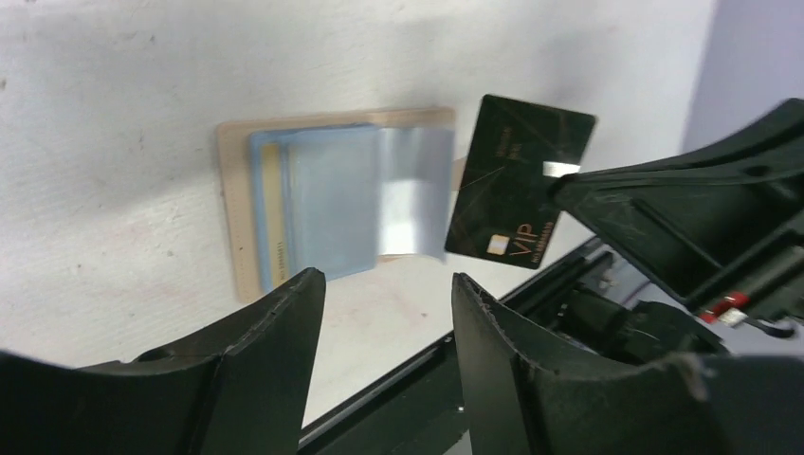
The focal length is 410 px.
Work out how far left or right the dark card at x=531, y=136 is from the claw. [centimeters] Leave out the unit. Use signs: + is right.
+6.6
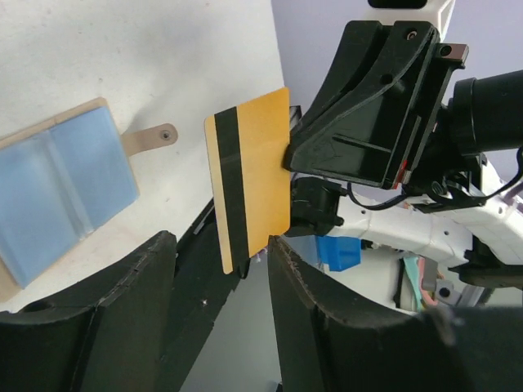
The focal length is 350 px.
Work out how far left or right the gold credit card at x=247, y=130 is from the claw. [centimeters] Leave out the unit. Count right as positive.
+1.2
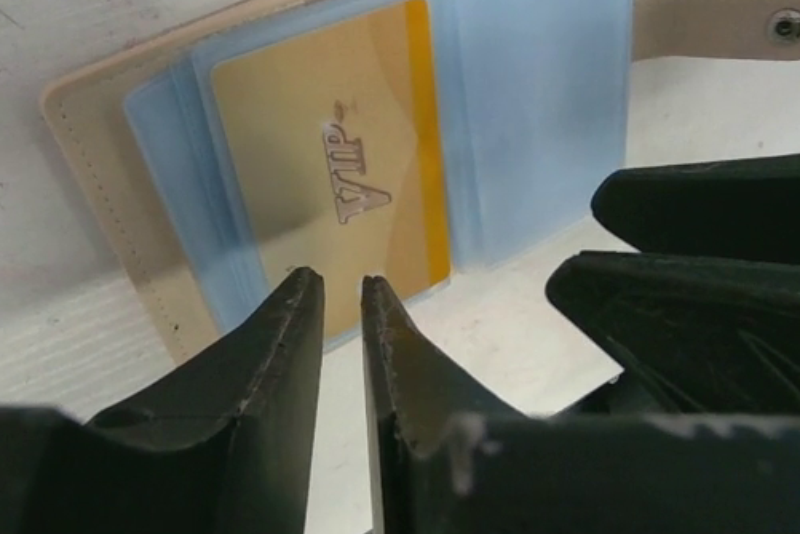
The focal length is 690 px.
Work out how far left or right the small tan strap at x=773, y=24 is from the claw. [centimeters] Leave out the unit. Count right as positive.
+12.1
